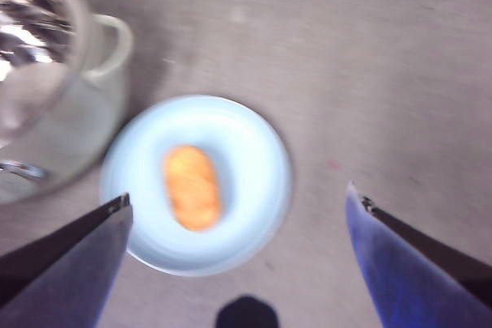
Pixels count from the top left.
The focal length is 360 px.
If I want the fingers aimed exactly at the lid, how do I shift them without going forward? Answer in meters.
=> left: 0.236 m, up: 0.049 m
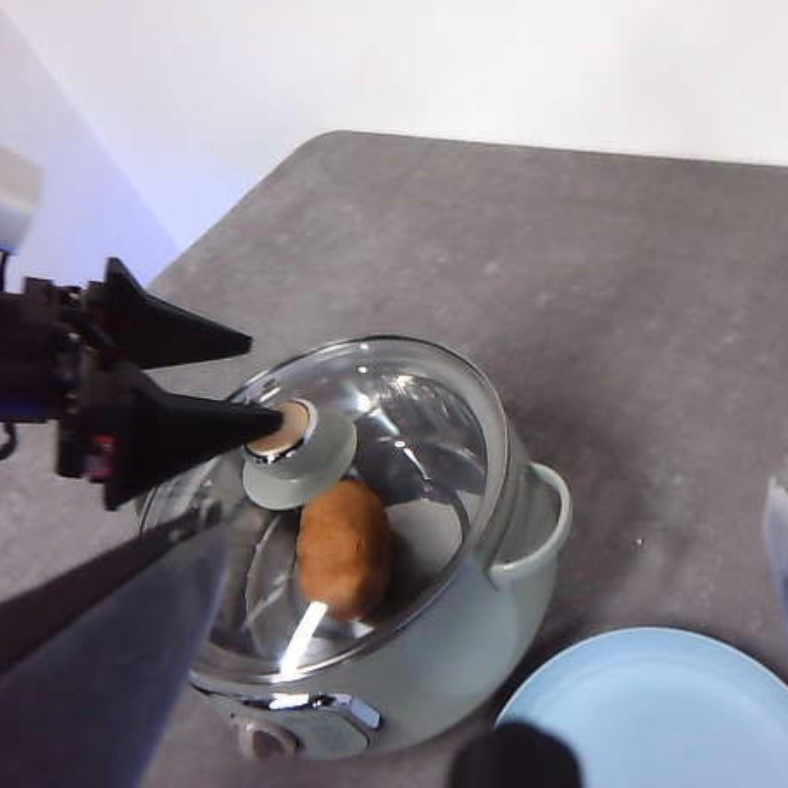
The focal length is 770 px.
If I want the fingers aimed exactly at the plate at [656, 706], how do I shift them without going forward? Answer in meters.
=> right: 0.090 m, down: 0.275 m
